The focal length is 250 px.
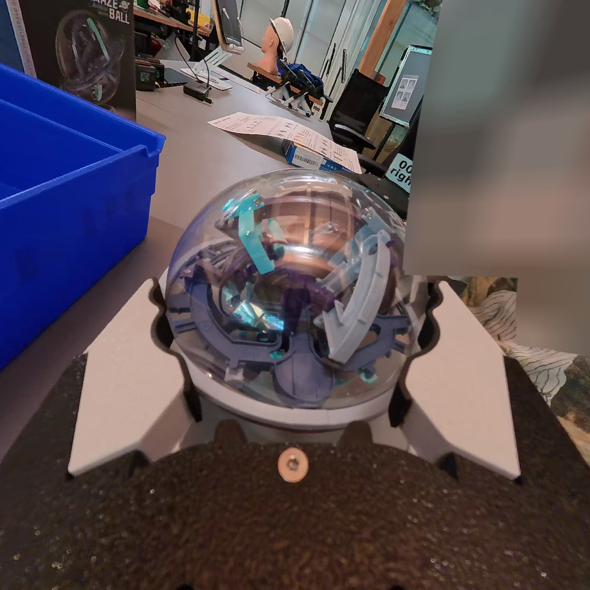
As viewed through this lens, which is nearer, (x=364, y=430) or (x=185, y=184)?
(x=364, y=430)

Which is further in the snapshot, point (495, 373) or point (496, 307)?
point (496, 307)

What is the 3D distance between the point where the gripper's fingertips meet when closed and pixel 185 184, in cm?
31.8

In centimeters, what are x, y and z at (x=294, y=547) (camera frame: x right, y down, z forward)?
(0.0, 4.1, 4.0)

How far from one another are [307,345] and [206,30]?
211.37 inches

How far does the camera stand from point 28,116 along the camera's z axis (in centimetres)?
20.3

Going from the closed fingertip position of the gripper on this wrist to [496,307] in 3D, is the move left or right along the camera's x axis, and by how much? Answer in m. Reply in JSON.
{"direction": "right", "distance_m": 0.254}

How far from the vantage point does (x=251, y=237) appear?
0.12m

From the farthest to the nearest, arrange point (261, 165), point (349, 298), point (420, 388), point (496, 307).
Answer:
point (261, 165), point (496, 307), point (349, 298), point (420, 388)

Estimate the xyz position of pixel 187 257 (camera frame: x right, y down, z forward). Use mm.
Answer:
(-53, -18, 122)

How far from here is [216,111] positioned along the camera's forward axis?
746 mm

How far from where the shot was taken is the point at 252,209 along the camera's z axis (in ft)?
0.41

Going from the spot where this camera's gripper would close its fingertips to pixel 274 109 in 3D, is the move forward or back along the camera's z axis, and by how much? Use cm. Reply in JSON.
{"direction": "forward", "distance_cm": 102.8}

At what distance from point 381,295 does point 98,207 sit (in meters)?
0.19

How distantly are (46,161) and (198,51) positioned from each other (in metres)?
4.58

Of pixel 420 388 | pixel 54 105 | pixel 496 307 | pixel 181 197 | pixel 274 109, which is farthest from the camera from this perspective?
pixel 274 109

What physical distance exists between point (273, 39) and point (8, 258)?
9.903ft

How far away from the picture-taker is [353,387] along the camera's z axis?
0.358 feet

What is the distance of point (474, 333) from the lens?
0.09 meters

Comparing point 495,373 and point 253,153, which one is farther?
point 253,153

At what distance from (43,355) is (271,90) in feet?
5.34

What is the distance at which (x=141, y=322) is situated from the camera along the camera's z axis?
9.2 cm

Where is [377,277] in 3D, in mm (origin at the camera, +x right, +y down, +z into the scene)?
(37, -8, 110)

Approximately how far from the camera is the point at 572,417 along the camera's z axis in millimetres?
257

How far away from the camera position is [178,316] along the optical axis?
0.12 m

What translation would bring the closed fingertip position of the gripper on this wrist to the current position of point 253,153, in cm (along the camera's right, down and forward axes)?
(-9.9, -32.6, 44.2)

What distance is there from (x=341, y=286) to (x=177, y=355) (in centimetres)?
7.0
